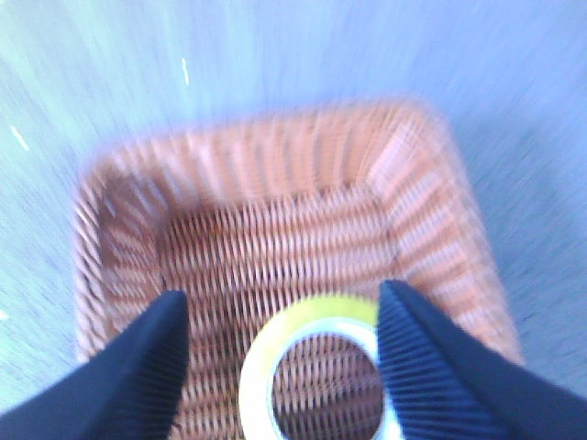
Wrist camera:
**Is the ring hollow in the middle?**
Yes

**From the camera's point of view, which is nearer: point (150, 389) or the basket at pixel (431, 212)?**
Point (150, 389)

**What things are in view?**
A brown ribbed container, a yellow-green ring, dark gripper fingers, a bluish surface

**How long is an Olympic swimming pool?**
50 metres

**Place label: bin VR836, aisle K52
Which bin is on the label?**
VR836

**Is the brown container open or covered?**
Open

